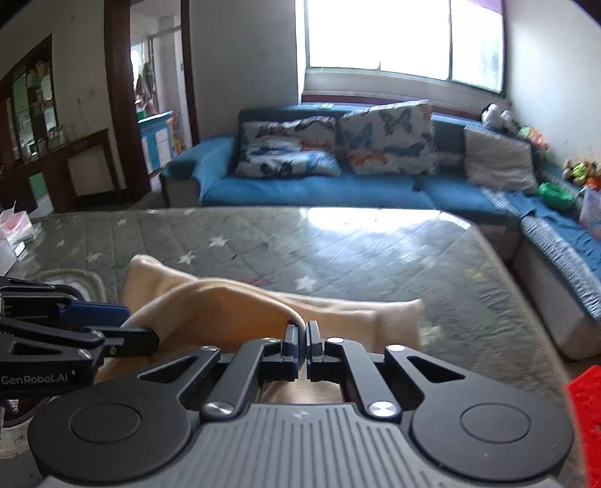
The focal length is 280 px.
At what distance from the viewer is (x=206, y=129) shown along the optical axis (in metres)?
1.84

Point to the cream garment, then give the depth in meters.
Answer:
(225, 312), 0.152 meters

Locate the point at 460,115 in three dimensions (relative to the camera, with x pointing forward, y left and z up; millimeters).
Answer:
(1820, -1330, 1217)

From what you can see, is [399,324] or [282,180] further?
[282,180]

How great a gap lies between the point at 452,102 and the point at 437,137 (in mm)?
888

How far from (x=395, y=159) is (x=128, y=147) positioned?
2.21m

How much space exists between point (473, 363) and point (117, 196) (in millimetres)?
2802

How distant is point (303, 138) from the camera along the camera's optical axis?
1601 millimetres

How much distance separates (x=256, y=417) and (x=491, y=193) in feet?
5.81

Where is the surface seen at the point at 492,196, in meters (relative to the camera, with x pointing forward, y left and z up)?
(1.309, -1.105, 0.369)

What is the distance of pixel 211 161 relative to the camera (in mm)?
1345

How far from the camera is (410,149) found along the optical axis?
153.9 centimetres

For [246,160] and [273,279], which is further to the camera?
[246,160]

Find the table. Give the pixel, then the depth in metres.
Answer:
(338,248), 0.340 metres

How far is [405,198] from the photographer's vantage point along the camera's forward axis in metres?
1.26

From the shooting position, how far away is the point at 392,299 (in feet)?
0.87

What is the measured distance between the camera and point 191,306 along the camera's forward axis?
148mm

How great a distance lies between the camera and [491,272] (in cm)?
29.0

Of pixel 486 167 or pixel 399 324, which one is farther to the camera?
pixel 486 167
